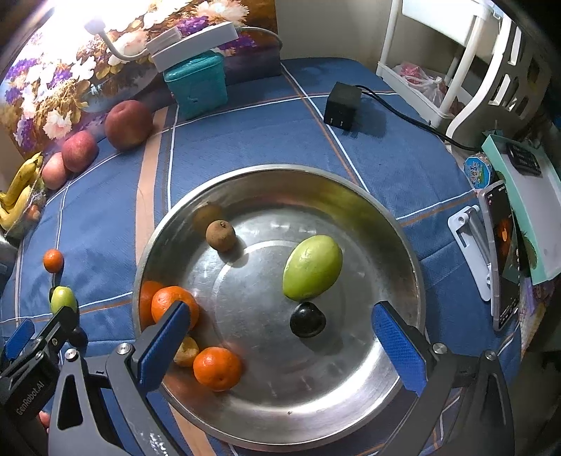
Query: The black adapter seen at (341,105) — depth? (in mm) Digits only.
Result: 210
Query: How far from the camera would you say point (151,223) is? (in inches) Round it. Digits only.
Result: 8
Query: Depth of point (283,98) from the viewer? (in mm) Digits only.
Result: 269
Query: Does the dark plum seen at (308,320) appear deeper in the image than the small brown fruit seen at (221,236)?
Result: No.
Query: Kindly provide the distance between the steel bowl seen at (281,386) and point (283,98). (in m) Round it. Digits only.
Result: 0.35
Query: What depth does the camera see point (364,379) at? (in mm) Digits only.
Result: 139
